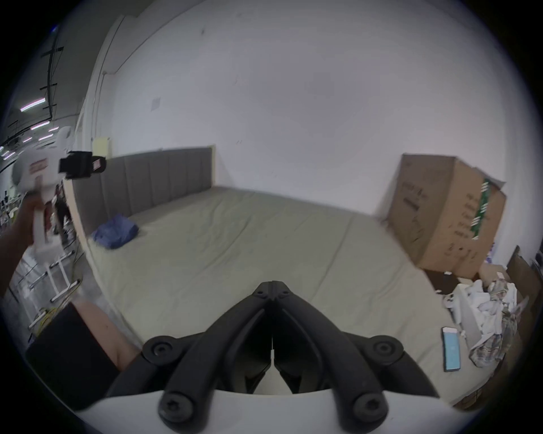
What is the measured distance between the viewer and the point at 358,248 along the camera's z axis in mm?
631

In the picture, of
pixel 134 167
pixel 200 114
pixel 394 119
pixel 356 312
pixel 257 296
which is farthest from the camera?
pixel 200 114

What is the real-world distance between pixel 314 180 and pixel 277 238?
67.0 centimetres

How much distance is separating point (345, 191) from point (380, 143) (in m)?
0.440

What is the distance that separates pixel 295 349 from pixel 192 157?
4.344 ft

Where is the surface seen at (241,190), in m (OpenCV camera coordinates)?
(-0.255, -0.228, 1.328)

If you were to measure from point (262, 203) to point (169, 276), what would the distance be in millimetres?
751

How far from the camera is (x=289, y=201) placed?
1145 millimetres

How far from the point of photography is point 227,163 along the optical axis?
1.345 m

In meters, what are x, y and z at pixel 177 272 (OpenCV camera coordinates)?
(-0.288, 0.170, 0.420)

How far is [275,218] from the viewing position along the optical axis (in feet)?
2.793

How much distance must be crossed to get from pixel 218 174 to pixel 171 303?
4.214 ft

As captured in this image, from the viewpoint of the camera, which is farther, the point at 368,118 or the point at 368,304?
the point at 368,118

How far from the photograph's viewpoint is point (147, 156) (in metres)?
0.742

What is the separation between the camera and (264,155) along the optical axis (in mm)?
1211

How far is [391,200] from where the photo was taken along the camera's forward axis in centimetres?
97.2

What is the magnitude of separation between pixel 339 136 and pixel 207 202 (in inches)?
39.64

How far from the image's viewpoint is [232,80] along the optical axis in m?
1.038

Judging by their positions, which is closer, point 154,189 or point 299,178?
point 154,189

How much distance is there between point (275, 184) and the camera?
49.72 inches

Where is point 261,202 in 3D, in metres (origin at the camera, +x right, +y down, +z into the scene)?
(-0.066, -0.102, 1.079)

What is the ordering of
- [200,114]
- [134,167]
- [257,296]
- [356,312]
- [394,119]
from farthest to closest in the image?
[200,114] > [394,119] > [134,167] > [356,312] > [257,296]

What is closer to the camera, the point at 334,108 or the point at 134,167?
the point at 134,167
